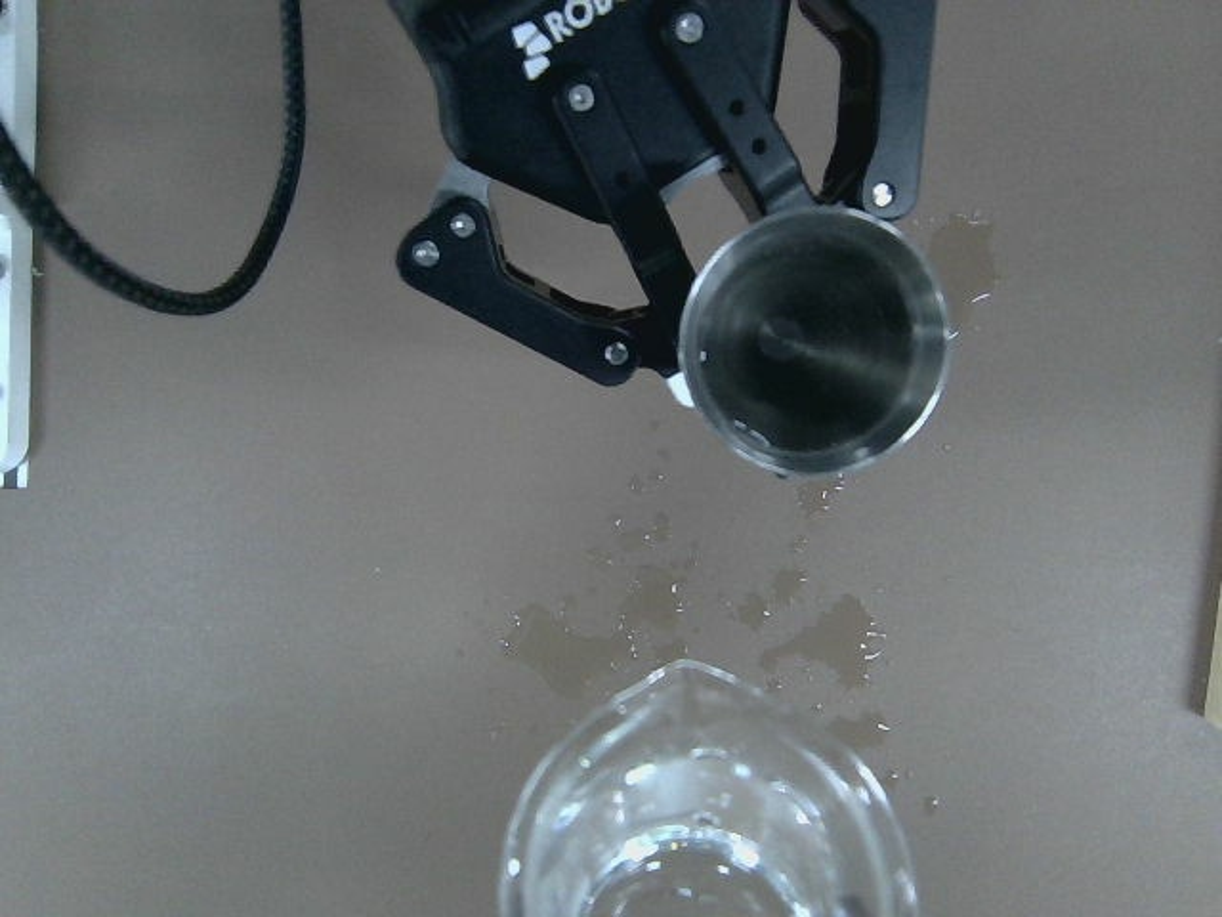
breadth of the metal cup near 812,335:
1.8 in.
